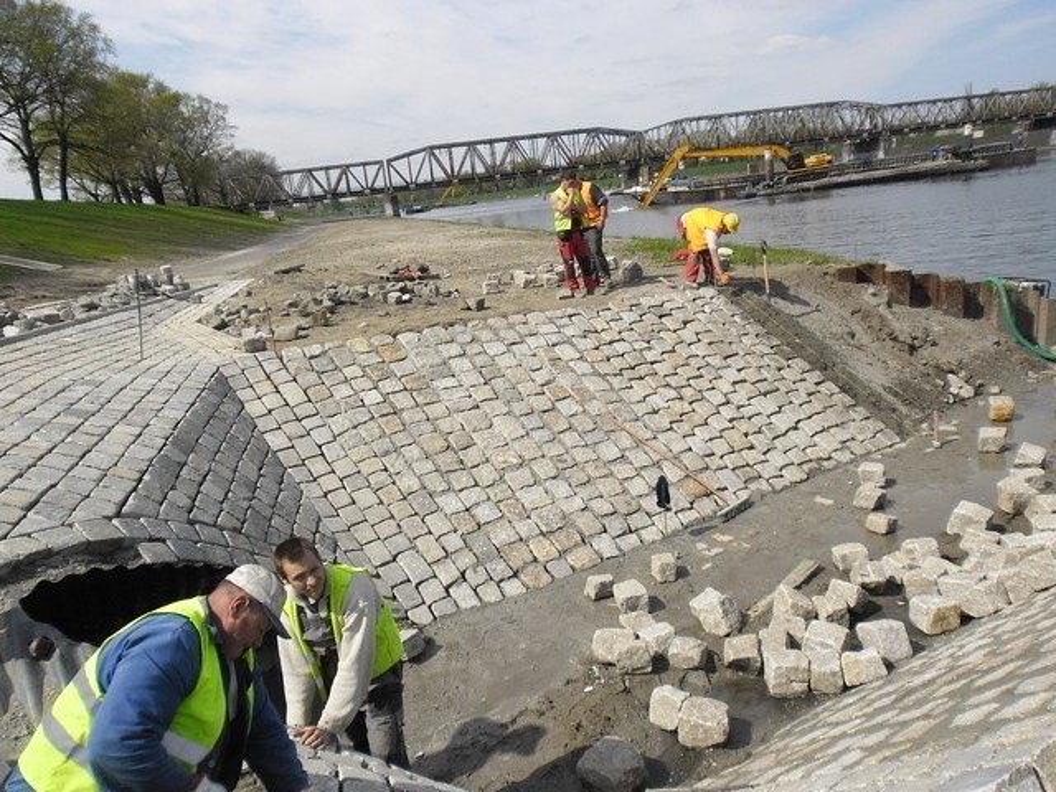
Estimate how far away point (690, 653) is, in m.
6.29
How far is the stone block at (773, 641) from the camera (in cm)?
628.9
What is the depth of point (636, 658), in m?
6.29
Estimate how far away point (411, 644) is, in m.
6.81
